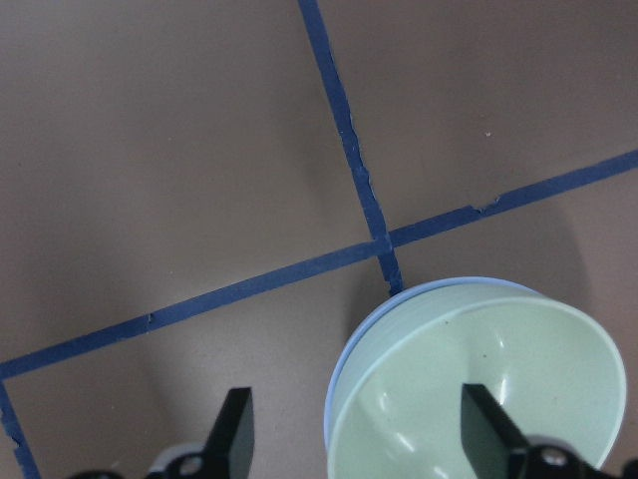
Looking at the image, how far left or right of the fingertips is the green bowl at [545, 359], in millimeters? 101 mm to the right
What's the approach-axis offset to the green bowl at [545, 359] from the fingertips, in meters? 0.072 m
